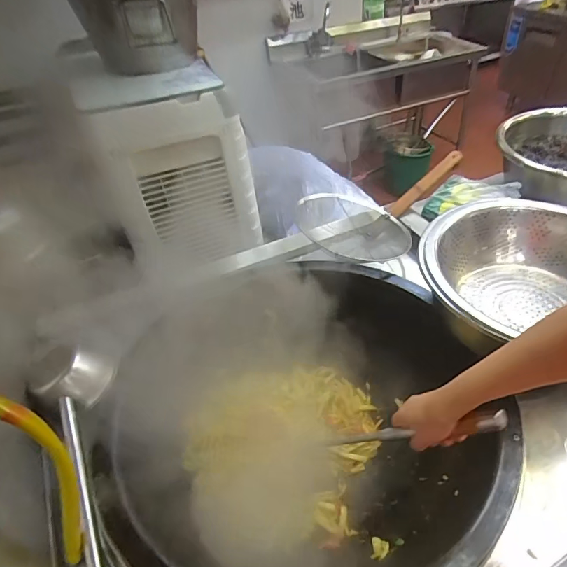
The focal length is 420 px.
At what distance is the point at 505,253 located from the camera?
0.911 metres

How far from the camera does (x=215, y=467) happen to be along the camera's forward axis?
80.2 centimetres

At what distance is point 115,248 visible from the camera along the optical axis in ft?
3.022

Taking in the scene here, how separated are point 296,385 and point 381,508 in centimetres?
34.0

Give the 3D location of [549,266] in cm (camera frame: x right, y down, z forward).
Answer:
(60.2, -3.7, 88.9)

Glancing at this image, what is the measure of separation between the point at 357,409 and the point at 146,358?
1.643 ft

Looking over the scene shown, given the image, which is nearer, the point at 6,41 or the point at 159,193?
the point at 159,193

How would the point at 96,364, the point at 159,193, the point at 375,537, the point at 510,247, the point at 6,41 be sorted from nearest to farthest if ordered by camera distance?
1. the point at 375,537
2. the point at 96,364
3. the point at 510,247
4. the point at 159,193
5. the point at 6,41

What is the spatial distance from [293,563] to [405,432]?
29.8cm

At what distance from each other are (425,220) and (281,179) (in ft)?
1.981

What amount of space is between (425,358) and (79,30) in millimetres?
1268

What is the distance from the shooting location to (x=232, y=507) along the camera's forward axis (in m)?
0.779

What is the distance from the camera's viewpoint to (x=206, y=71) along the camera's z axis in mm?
1119

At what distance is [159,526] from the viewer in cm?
63.4

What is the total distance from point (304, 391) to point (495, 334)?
49.0cm

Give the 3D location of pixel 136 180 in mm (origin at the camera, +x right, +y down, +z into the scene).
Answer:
(-358, -247, 1115)

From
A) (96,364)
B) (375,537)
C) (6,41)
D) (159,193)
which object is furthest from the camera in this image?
(6,41)

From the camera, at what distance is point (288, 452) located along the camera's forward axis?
32.65 inches

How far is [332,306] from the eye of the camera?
0.808m

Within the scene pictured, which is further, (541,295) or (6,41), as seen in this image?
(6,41)

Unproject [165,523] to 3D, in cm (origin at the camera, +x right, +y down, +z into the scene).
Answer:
(-18.3, 37.9, 64.4)

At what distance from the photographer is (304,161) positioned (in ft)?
5.124
